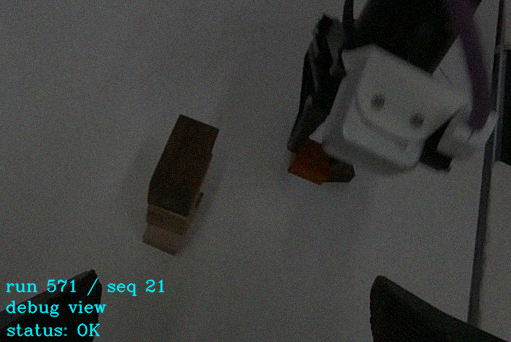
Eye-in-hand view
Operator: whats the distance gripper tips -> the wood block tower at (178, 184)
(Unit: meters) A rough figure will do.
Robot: ~0.16 m
